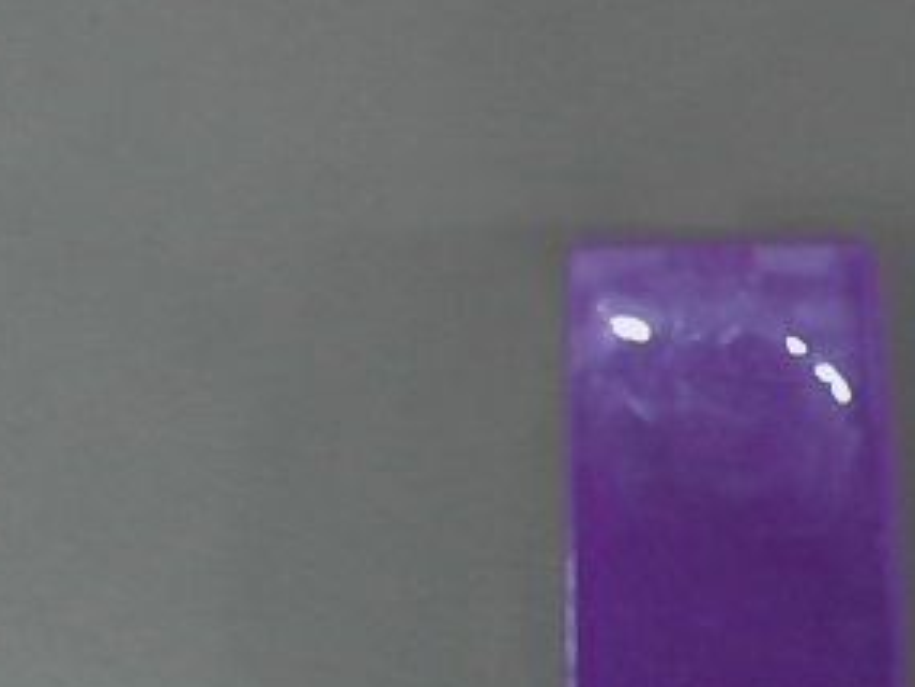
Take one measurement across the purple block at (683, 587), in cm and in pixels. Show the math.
Actual size: about 3.0 cm
Edges: (566, 587), (897, 587)
Size in pixels = 897 - 566 = 331 px
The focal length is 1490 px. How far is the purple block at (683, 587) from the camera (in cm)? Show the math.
Distance = focal length * actual size / size in pixels = 1490 * 3.0 / 331 = 13.5 cm
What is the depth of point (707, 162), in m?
0.176
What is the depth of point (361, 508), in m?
0.179
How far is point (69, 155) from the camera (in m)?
0.178
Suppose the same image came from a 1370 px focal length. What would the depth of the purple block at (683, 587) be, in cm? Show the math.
Distance = focal length * actual size / size in pixels = 1370 * 3.0 / 331 = 12.4 cm
